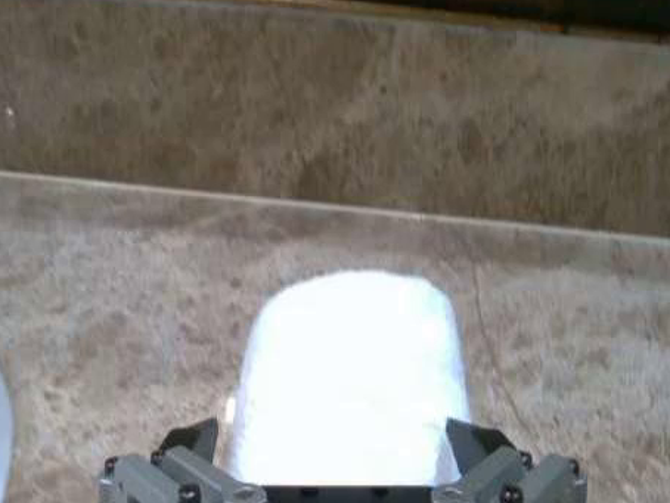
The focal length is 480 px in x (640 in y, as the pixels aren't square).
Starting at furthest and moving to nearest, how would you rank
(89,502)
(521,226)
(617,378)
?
(521,226), (617,378), (89,502)

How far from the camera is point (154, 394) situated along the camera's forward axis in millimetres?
270

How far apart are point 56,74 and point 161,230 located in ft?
0.425

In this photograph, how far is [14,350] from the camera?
0.933 feet

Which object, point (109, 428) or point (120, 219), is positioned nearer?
point (109, 428)

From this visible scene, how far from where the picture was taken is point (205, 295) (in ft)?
1.085

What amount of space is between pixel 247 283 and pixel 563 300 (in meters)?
0.231

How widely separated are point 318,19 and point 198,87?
0.341ft

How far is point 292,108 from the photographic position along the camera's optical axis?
388 millimetres

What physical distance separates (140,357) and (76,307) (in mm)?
63

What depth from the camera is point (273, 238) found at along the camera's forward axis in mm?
382

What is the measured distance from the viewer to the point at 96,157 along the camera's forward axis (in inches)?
16.02

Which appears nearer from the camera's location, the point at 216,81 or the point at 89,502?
the point at 89,502

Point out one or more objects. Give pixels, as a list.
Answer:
- towel [349,363]

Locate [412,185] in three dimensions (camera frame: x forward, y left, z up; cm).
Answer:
(40.7, -6.4, 4.2)

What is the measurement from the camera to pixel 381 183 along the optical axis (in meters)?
0.409

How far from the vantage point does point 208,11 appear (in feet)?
1.187

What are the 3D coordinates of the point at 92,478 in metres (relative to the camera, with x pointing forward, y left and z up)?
(0.232, 0.123, -0.086)
